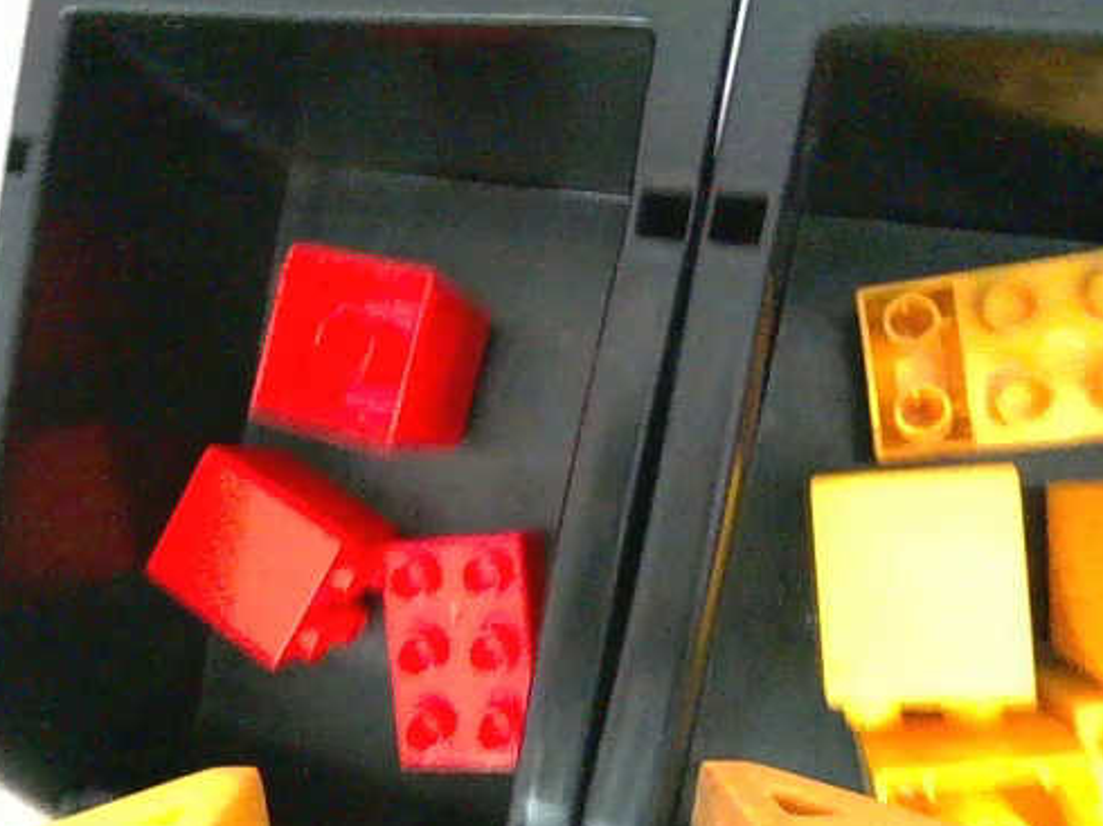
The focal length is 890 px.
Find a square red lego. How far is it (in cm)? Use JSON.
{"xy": [374, 343], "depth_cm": 17.6}
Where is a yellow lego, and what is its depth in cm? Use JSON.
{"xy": [919, 563], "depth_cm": 14.8}
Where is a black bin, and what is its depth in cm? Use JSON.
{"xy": [500, 124], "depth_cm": 16.7}
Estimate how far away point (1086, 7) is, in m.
0.103
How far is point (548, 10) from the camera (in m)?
0.125
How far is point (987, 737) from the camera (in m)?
0.146
